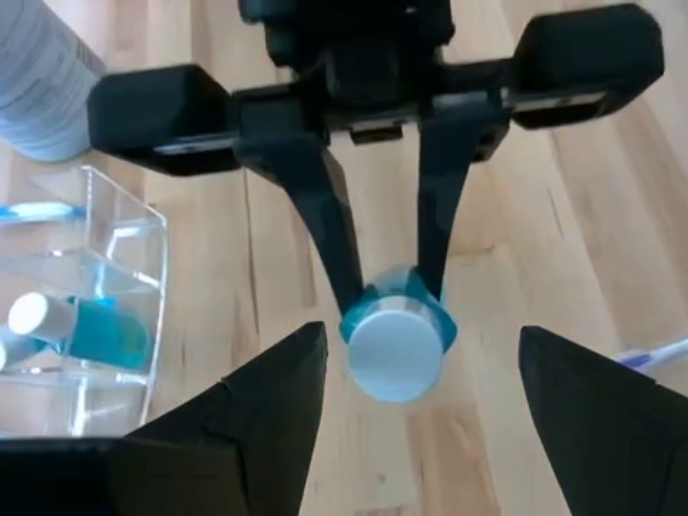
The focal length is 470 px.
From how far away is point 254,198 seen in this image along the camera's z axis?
355mm

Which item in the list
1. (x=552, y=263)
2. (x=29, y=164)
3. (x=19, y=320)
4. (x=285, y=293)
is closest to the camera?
(x=19, y=320)

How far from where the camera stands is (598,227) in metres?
0.28

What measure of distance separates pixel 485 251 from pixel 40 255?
13.61 inches

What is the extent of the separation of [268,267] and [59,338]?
0.424 feet

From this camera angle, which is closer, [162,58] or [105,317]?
[105,317]

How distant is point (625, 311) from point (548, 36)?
0.632ft

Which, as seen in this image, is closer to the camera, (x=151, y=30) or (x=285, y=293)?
(x=285, y=293)

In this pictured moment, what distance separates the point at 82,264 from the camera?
375mm

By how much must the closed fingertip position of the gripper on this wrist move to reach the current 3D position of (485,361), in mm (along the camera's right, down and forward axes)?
(67, 43, 166)

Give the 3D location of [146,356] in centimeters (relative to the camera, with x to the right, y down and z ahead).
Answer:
(-13.3, 6.7, 32.4)

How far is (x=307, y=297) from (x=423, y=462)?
127mm

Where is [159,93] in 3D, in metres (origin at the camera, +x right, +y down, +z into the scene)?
(-0.059, -0.053, 0.155)

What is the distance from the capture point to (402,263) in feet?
1.01

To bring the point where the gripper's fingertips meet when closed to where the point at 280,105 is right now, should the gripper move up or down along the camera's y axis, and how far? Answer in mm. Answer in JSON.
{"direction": "up", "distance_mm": 72}

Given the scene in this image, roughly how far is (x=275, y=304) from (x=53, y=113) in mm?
232

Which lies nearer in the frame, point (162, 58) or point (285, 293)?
point (285, 293)

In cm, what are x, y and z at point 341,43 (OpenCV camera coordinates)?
(0.0, -6.9, 15.0)

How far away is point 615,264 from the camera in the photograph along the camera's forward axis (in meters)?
0.27

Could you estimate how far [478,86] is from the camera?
155mm

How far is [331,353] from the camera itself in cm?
30.1

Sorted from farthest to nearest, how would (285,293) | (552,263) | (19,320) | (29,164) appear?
1. (29,164)
2. (285,293)
3. (552,263)
4. (19,320)

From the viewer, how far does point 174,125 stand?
0.15 m

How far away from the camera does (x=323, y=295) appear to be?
31.5cm

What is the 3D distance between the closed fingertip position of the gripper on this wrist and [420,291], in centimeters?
3.1

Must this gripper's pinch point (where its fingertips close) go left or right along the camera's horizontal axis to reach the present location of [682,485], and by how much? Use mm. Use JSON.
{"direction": "right", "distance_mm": 23}

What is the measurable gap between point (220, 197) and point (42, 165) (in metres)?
0.18
